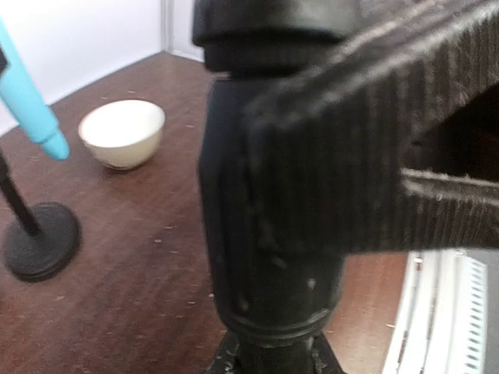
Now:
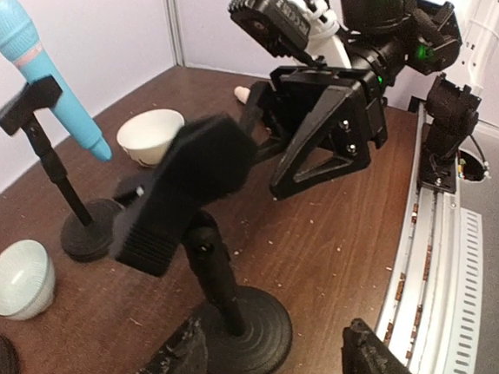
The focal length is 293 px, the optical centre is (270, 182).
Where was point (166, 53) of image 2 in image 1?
[153, 35]
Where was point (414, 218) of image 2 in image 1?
[418, 265]
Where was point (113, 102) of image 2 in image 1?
[86, 84]
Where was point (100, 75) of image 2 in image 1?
[76, 51]
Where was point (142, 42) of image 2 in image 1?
[128, 21]
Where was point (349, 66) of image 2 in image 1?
hidden
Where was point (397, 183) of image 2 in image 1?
hidden
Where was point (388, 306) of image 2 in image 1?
[388, 370]
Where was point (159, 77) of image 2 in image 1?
[141, 62]
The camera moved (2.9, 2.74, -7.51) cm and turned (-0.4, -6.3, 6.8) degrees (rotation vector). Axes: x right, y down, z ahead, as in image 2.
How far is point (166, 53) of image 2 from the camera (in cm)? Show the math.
Match in image 1: (153, 35)
Lens distortion: too large to triangulate
Estimated depth ~ 81.2 cm
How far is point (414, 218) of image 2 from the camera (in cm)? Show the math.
Match in image 1: (418, 265)
Lens distortion: too large to triangulate
Estimated depth ~ 38.8 cm
